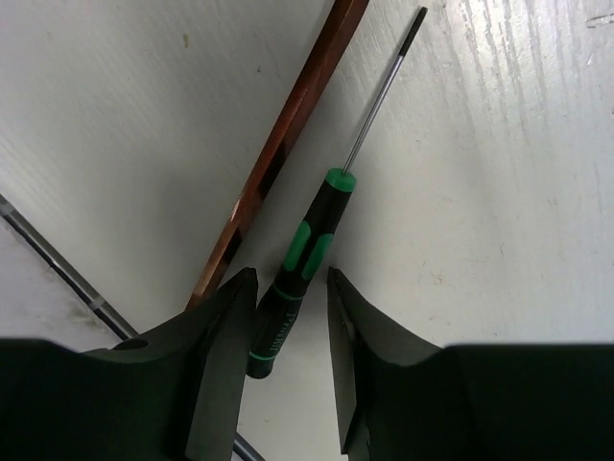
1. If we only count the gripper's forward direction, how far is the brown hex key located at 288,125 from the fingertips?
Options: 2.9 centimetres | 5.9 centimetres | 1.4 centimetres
1.4 centimetres
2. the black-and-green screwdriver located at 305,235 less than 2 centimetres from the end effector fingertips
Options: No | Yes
No
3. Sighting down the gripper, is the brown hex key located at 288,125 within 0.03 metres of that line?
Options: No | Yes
No
